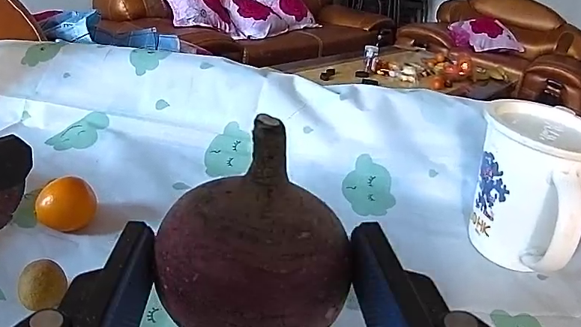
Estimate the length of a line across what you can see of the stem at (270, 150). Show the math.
True span ≈ 1.6 cm
Edges: (266, 185), (275, 118)
Apparent span = sqrt((275 - 266)^2 + (185 - 118)^2) = 68 px
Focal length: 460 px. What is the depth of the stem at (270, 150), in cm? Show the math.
Distance from the camera = focal length * true span / apparent span = 460 * 1.6 / 68 = 10.8 cm
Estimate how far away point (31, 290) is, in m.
0.204
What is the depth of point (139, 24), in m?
2.401
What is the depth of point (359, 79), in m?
1.843
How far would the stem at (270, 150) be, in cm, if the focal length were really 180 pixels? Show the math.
Distance from the camera = focal length * true span / apparent span = 180 * 1.6 / 68 = 4.2 cm
